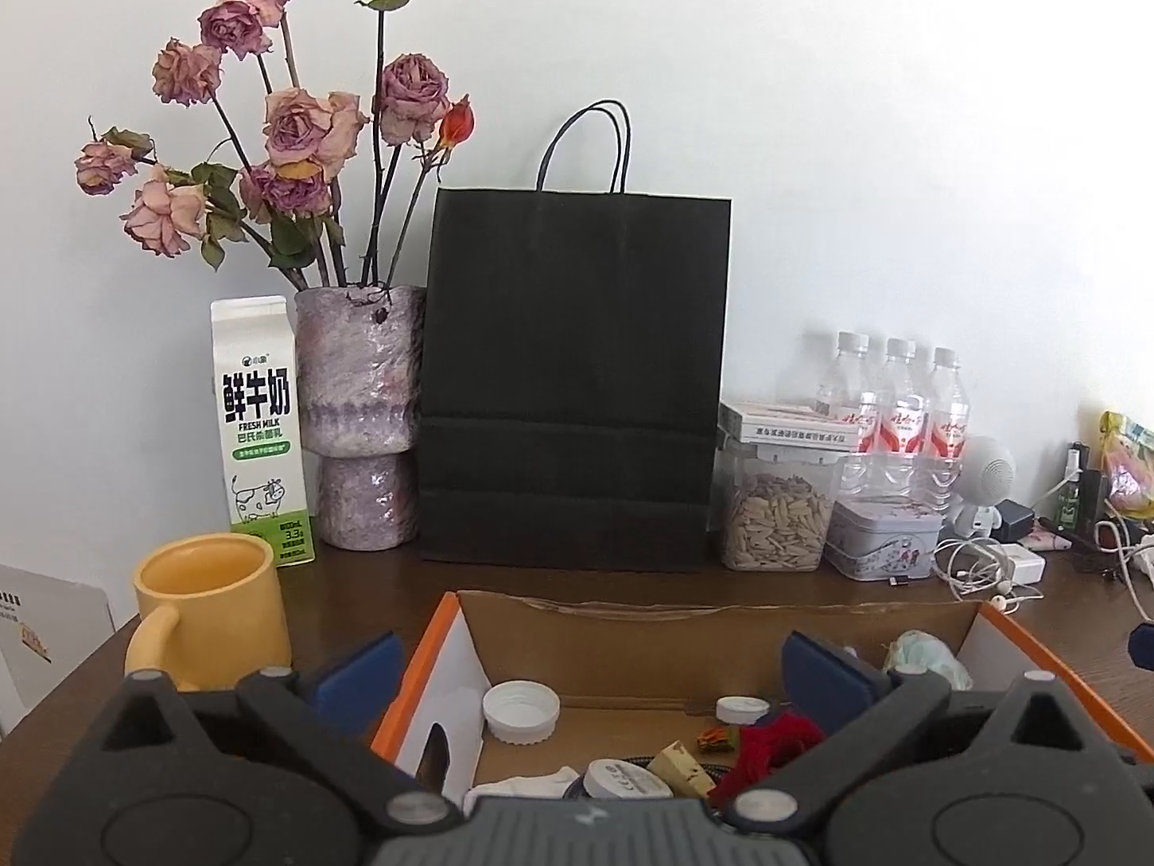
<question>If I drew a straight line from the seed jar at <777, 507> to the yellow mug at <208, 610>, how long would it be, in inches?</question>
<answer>17.5</answer>
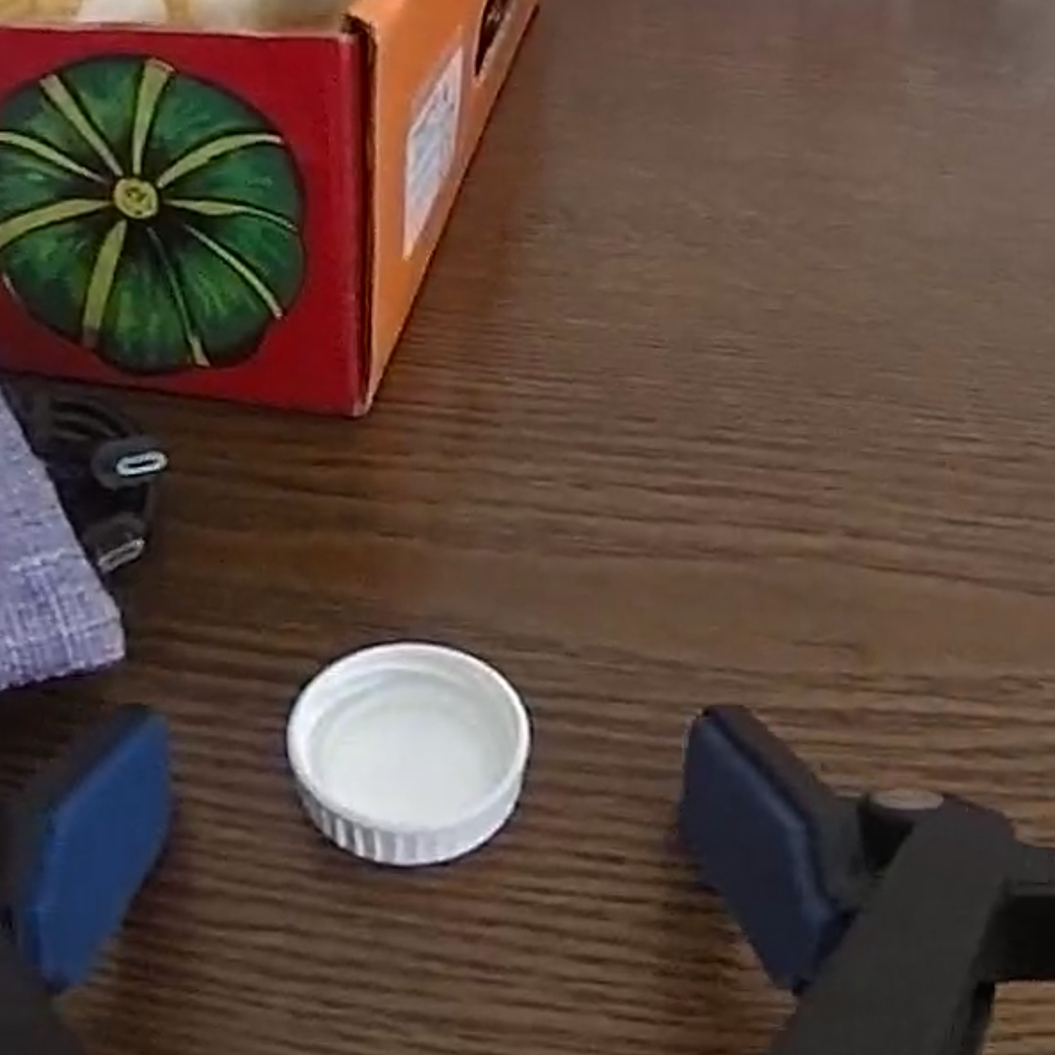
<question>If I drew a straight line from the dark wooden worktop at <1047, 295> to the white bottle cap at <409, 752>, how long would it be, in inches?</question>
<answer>7.2</answer>
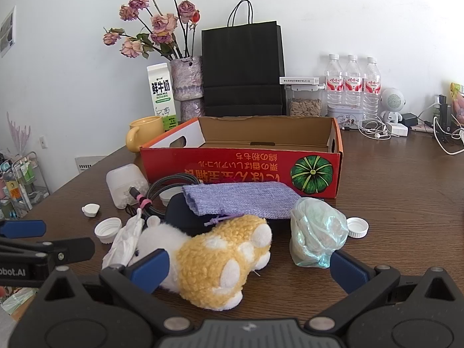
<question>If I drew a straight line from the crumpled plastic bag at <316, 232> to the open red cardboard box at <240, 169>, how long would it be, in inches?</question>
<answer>6.9</answer>
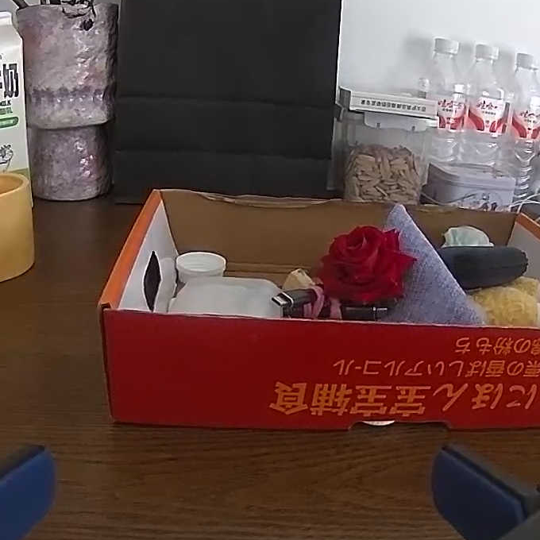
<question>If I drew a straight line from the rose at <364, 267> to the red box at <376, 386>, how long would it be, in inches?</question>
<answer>3.3</answer>
